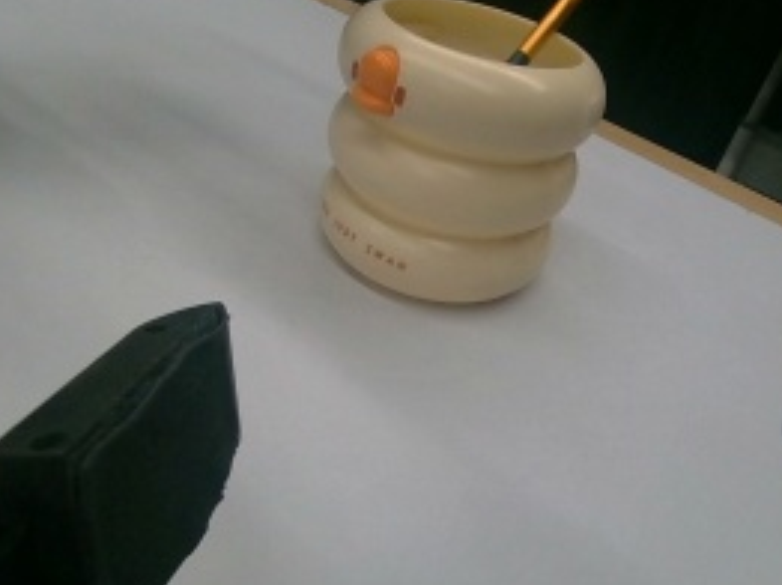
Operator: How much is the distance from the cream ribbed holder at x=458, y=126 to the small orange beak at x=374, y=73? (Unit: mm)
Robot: 33mm
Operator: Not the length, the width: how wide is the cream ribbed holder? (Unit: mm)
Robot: 95mm
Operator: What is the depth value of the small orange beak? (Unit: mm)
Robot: 213mm
